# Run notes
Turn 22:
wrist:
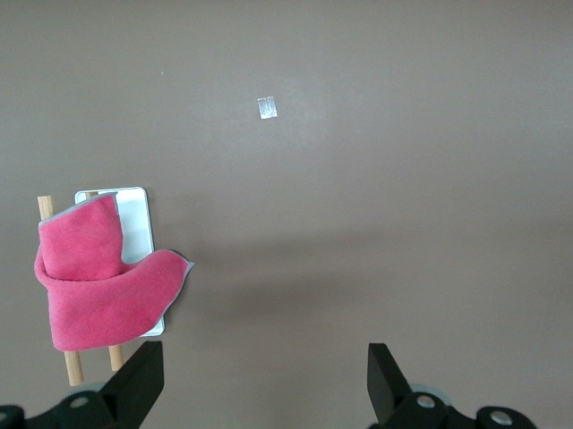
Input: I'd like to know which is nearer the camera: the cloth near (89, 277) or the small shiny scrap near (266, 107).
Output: cloth
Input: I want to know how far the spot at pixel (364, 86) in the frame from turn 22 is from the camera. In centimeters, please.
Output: 52.3
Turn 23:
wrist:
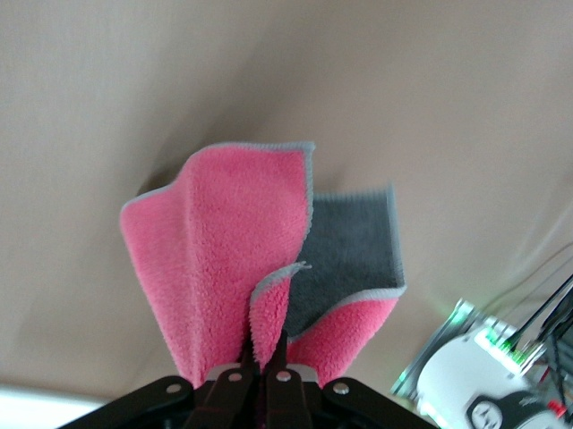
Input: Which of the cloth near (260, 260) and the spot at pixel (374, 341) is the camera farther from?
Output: spot at pixel (374, 341)
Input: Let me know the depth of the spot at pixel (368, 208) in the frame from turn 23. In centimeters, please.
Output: 28.4
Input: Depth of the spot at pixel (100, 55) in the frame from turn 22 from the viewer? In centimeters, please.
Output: 50.8
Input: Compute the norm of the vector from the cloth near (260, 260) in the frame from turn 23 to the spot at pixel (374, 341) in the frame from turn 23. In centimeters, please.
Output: 40.0
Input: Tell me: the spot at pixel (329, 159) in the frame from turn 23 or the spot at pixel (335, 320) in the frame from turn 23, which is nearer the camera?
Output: spot at pixel (335, 320) in the frame from turn 23
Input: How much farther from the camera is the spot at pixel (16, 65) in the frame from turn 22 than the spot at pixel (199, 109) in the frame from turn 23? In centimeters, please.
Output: 19.4
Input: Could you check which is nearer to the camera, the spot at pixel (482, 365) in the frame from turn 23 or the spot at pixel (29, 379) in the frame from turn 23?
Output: spot at pixel (29, 379) in the frame from turn 23
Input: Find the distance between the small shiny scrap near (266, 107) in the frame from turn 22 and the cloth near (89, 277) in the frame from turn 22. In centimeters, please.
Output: 33.8
